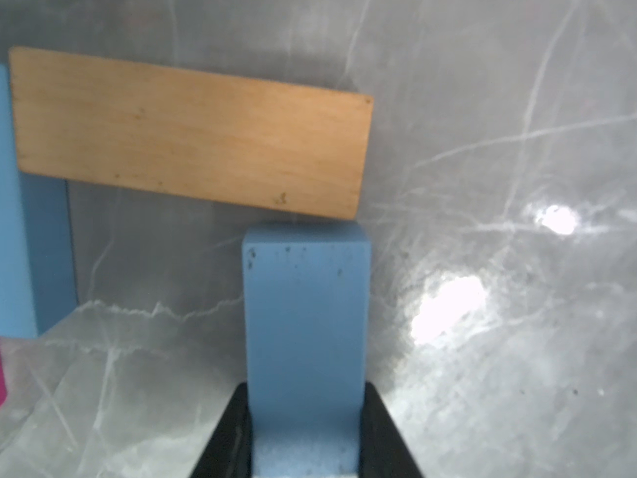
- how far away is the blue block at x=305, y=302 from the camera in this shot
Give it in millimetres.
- 76 mm
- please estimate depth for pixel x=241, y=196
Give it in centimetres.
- 7.1 cm
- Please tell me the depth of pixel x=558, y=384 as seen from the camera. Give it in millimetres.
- 104 mm
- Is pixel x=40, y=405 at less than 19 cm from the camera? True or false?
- true
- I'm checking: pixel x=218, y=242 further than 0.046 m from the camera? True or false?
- true
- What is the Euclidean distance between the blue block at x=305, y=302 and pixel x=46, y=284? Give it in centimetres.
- 6.7 cm
